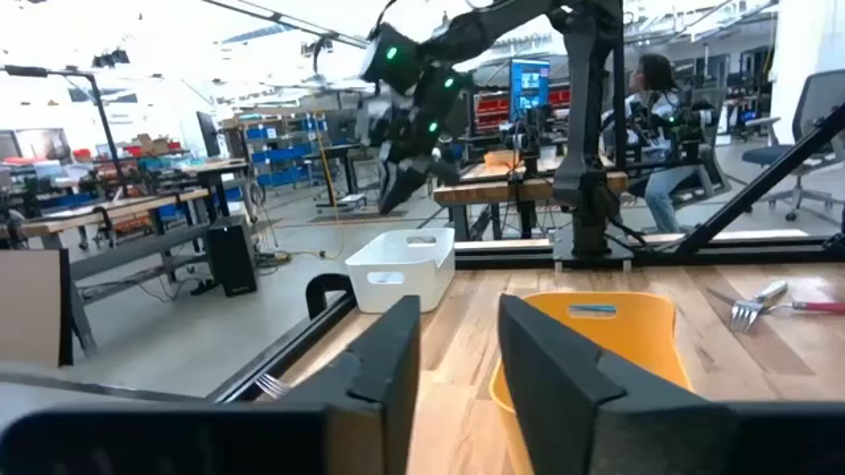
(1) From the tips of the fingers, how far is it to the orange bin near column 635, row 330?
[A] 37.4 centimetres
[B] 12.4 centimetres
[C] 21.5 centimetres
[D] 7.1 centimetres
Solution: A
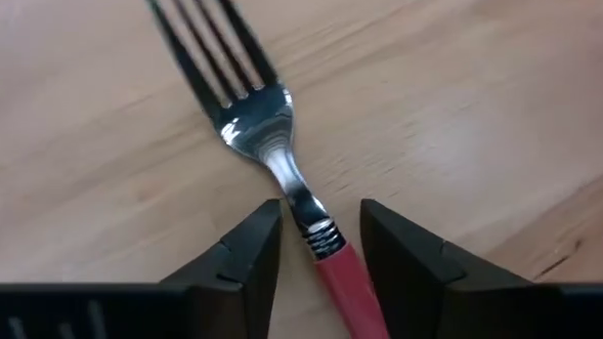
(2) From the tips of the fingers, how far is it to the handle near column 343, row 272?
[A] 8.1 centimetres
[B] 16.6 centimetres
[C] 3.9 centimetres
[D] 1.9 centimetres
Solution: D
